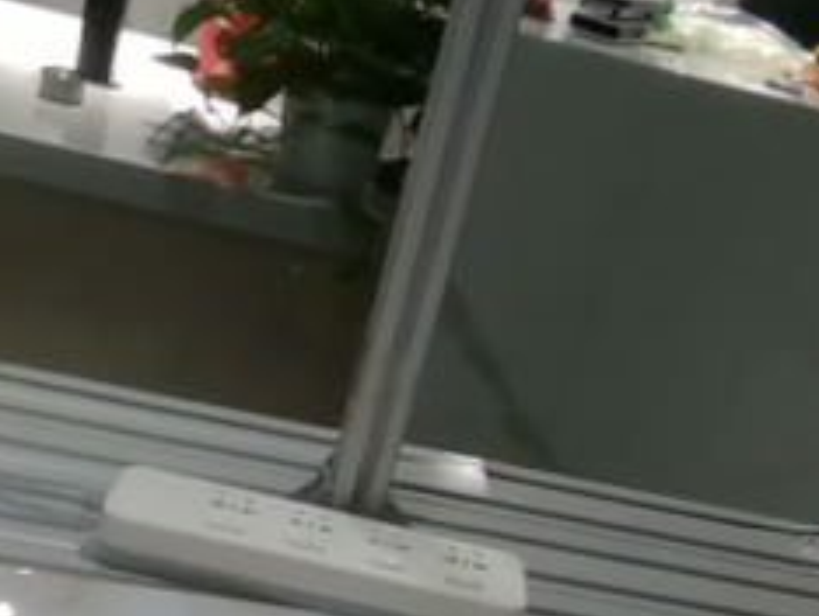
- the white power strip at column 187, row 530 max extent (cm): 22
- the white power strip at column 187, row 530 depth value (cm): 80
